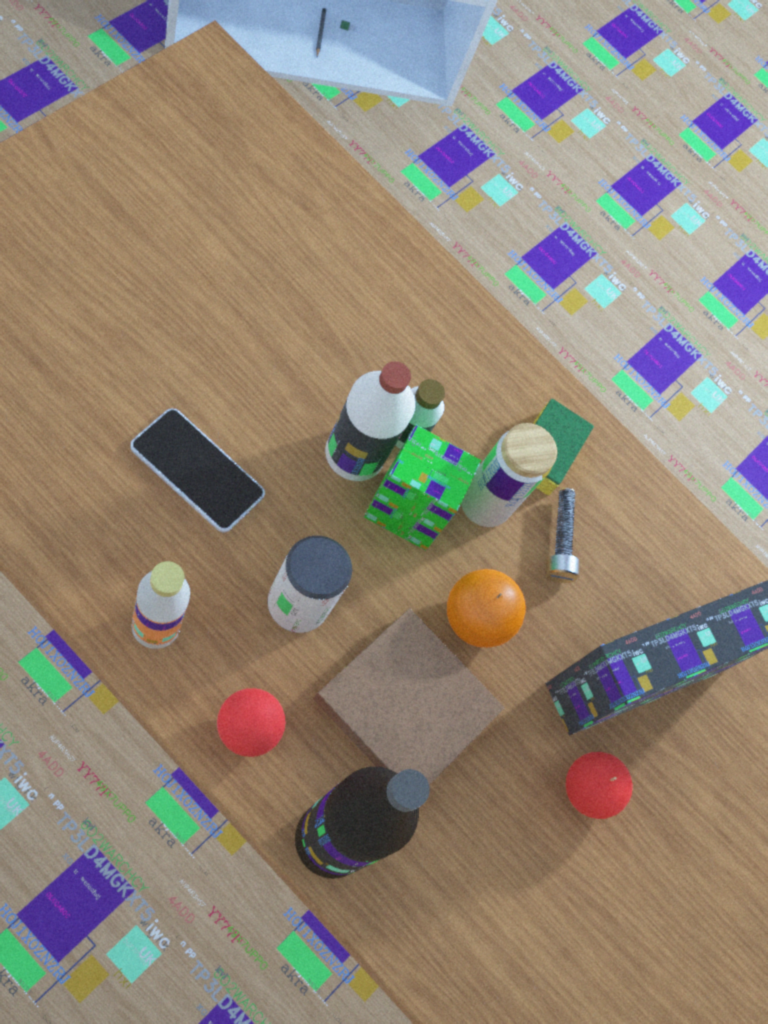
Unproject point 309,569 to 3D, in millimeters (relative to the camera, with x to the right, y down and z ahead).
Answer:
(-72, 56, 1180)

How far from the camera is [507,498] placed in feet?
4.264

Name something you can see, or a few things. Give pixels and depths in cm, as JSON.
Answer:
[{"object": "jar", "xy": [509, 474], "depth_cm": 125.8}]

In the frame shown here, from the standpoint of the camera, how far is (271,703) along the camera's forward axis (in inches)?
46.69

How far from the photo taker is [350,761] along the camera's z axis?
1.244 metres

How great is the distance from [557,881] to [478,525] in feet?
1.285

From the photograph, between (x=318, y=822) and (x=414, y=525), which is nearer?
(x=318, y=822)

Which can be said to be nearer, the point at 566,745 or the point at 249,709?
the point at 249,709

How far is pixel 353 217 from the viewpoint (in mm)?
1496

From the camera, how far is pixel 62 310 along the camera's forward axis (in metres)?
1.355

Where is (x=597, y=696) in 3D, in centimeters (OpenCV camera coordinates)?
(21.4, 18.5, 122.6)

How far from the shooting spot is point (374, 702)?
48.99 inches

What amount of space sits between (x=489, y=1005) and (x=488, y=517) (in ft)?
1.644

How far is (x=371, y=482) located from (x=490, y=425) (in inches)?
6.61

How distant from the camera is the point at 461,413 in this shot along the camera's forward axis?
4.688 ft

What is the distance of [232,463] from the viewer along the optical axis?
1.326 meters

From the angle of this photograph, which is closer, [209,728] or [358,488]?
[209,728]

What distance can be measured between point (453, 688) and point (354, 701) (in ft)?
0.351
